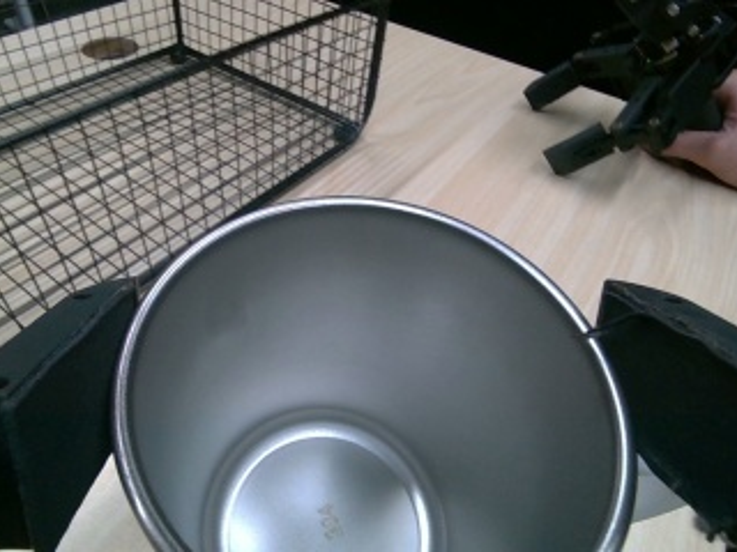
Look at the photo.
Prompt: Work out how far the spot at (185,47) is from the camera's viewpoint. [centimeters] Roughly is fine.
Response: Around 43 centimeters.

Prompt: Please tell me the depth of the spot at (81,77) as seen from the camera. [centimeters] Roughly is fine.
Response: I'd estimate 39 centimeters.

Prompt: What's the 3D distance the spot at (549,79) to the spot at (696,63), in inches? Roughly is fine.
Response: They're about 5 inches apart.

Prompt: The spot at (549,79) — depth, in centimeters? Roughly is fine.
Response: Looks like 43 centimeters.

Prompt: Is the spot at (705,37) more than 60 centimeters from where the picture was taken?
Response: no

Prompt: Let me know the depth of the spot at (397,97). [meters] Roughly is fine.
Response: Maybe 0.43 meters.

